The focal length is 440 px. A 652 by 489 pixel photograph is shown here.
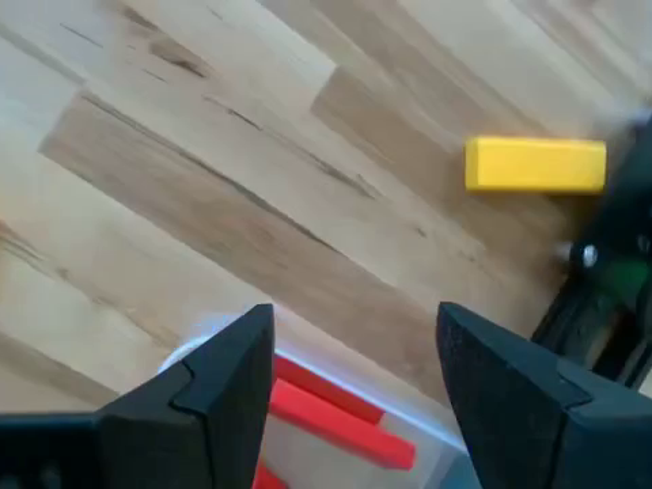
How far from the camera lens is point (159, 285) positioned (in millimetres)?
240

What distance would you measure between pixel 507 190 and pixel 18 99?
28.4 centimetres

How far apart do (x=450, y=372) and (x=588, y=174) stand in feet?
0.79

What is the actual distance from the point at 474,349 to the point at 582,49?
0.959ft

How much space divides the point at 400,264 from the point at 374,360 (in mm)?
62

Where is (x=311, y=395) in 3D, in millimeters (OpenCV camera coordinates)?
(-9, 89, 258)

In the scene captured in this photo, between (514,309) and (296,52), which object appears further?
(514,309)

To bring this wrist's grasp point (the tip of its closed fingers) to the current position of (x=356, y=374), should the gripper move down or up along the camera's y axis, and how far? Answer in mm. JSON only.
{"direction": "down", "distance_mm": 61}

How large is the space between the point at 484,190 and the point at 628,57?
5.51 inches

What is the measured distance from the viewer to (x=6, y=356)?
22.5 centimetres

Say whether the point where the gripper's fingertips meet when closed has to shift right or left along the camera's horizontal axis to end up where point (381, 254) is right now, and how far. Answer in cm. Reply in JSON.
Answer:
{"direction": "right", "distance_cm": 2.5}

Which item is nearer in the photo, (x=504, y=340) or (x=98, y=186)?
(x=504, y=340)

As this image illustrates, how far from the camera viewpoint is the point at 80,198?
0.746 feet

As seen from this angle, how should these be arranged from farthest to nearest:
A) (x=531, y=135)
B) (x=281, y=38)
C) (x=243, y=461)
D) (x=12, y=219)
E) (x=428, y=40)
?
(x=531, y=135) → (x=428, y=40) → (x=281, y=38) → (x=12, y=219) → (x=243, y=461)

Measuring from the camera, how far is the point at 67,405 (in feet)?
0.77

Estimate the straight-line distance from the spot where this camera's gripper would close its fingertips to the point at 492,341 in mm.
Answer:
35

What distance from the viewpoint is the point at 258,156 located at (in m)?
0.25

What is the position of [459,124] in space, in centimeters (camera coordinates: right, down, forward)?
(8.3, -7.5, 27.7)

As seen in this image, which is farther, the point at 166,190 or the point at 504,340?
the point at 166,190

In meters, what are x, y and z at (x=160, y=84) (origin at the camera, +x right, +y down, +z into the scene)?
(-0.088, -0.085, 0.233)

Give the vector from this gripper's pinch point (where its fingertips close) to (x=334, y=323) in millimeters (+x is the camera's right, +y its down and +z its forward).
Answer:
(-3, 29, 156)

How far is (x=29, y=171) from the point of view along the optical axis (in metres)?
0.22

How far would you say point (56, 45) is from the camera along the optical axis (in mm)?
219

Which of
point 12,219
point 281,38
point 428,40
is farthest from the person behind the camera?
point 428,40

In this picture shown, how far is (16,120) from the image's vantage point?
0.714 ft

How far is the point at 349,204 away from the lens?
263 mm

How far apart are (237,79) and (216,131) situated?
31 millimetres
